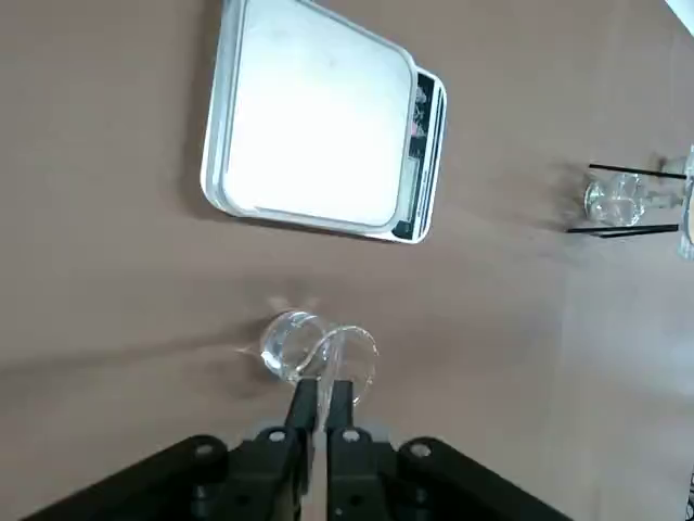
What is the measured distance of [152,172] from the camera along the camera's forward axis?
25.7cm

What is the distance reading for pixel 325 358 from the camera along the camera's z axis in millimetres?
264

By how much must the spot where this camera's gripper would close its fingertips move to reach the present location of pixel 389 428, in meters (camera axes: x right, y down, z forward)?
(0.048, 0.104, 0.246)

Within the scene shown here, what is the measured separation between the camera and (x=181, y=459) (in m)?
0.099

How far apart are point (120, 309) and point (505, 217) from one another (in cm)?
39.4

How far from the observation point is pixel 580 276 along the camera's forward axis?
0.595m

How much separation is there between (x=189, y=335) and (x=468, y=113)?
0.333 m

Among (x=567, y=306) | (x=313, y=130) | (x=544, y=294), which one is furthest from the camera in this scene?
(x=567, y=306)

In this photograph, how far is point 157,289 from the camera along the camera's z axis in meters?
0.267

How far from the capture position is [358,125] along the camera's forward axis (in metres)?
0.301

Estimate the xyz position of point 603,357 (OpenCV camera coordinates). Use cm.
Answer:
(41.0, 14.7, 67.1)

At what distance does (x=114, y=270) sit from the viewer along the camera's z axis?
9.88 inches

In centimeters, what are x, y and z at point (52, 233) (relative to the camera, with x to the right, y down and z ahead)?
(-16.4, -1.8, 23.1)

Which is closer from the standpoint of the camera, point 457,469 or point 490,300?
point 457,469

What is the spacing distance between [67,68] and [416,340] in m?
0.338

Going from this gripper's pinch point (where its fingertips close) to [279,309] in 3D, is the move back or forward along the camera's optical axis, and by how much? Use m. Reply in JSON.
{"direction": "forward", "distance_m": 0.163}

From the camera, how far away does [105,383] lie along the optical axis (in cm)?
25.4

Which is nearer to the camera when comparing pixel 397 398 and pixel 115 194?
pixel 115 194

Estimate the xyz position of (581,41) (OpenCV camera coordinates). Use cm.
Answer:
(29.7, -28.6, 53.0)

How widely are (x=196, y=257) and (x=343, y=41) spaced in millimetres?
177

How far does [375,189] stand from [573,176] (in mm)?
368

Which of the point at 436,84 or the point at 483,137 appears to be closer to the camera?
the point at 436,84

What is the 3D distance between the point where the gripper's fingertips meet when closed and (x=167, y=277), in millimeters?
162

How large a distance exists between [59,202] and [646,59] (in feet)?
2.624

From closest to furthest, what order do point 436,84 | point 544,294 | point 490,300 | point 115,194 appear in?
point 115,194, point 436,84, point 490,300, point 544,294

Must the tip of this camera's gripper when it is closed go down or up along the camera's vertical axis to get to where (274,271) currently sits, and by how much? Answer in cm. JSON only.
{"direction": "up", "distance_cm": 4.7}

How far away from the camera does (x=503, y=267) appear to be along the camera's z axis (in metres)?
0.483
